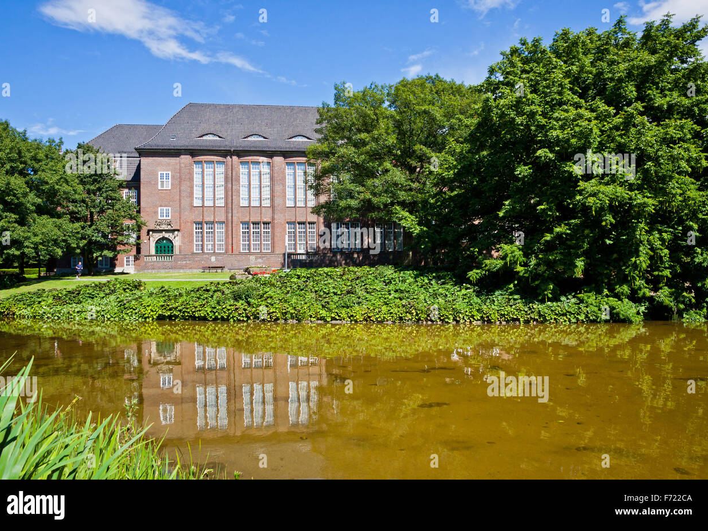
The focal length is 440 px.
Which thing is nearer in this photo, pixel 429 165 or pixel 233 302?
pixel 233 302

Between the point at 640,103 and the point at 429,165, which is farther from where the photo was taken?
the point at 429,165

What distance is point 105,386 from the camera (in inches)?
313

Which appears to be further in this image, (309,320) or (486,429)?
(309,320)

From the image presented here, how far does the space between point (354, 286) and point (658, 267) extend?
1115cm

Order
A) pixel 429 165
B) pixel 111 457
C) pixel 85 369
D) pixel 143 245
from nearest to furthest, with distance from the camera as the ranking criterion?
pixel 111 457 → pixel 85 369 → pixel 429 165 → pixel 143 245

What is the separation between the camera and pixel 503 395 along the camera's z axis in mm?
7305

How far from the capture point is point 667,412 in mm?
6484

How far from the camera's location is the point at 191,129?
4485cm

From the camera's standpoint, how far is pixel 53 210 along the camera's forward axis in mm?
27686

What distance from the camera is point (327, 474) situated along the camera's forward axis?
464 cm

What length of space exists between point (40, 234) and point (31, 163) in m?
4.94

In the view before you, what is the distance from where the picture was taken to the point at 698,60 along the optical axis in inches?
659

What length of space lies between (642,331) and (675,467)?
1050 centimetres

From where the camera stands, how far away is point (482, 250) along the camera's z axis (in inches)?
692

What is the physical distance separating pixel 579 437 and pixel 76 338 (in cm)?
1329

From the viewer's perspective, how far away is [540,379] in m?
8.32

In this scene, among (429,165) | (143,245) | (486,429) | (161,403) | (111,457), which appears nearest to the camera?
(111,457)

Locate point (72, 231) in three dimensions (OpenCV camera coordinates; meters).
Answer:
(-17.91, -2.16, 27.61)

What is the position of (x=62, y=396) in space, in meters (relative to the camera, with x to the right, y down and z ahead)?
(-4.91, 2.21, 7.30)

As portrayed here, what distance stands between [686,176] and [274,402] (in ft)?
52.2

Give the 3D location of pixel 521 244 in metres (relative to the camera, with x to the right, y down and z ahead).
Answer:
(6.53, -0.84, 17.09)

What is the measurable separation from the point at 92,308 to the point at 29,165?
14.3 m
